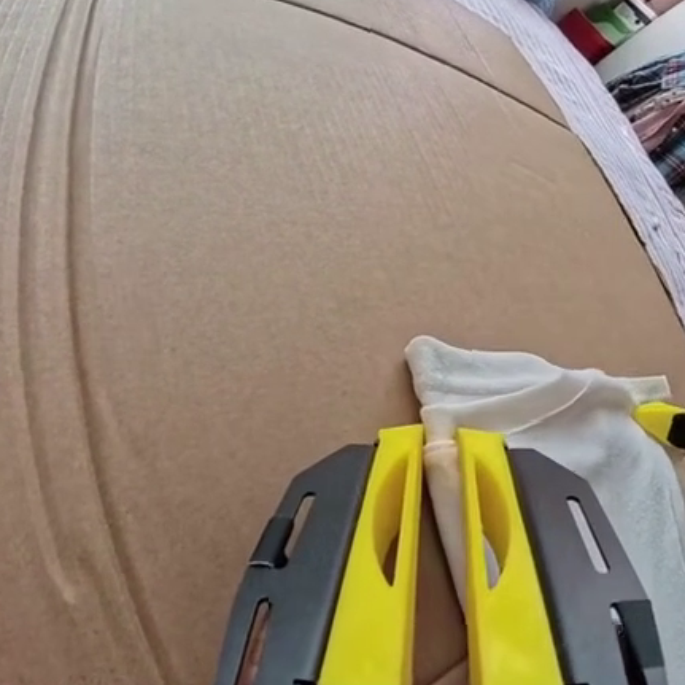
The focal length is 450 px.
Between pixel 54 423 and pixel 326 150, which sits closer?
pixel 54 423

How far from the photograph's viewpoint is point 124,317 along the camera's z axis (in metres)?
0.219

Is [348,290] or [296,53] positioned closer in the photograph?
[348,290]

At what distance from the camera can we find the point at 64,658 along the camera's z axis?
5.34 inches

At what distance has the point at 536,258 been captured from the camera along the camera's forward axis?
1.503 feet

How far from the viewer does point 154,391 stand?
209 mm

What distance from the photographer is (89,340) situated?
0.205 metres

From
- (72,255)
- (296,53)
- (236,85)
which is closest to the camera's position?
(72,255)

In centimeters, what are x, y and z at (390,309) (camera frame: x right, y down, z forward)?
(3.2, -2.3, 30.8)

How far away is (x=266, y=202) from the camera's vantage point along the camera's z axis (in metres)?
0.298

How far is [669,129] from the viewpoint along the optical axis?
1855 millimetres

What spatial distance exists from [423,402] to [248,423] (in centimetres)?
10.8

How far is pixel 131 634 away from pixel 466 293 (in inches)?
12.81

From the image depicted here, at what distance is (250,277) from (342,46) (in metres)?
0.356

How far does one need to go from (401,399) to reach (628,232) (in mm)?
686

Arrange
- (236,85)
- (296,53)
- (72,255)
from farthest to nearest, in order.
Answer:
(296,53), (236,85), (72,255)

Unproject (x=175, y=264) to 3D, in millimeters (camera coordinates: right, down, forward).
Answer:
(-93, -45, 246)

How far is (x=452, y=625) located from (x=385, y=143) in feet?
1.299

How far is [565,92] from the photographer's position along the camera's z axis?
3.708 feet

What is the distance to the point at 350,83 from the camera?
427mm

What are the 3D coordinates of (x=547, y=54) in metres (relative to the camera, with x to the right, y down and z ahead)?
(0.607, -0.980, 1.235)

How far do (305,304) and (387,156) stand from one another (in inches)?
7.77

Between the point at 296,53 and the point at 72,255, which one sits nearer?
the point at 72,255
